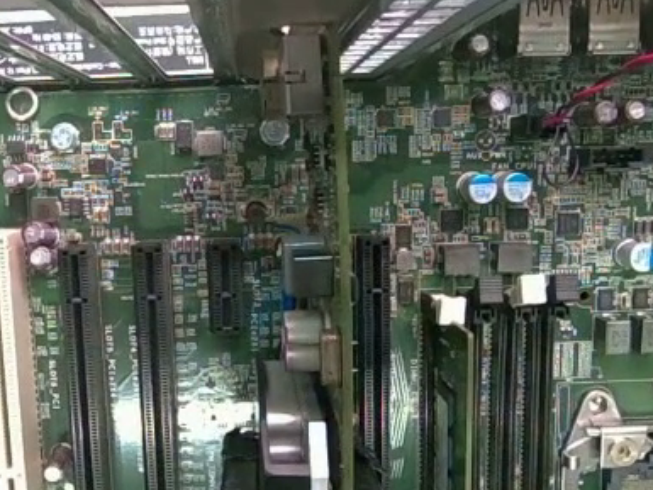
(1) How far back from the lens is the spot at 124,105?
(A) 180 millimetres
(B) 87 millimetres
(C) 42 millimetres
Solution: (A)
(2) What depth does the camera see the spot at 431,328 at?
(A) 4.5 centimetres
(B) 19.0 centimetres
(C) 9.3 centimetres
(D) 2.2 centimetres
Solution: (B)
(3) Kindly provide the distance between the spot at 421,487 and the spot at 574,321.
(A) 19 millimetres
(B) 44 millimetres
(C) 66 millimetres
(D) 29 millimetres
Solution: (C)
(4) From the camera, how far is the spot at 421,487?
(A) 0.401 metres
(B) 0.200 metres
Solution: (B)
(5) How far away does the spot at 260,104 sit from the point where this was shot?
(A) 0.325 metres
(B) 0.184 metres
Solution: (B)
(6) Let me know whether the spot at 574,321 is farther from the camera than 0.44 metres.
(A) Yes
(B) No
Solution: (B)
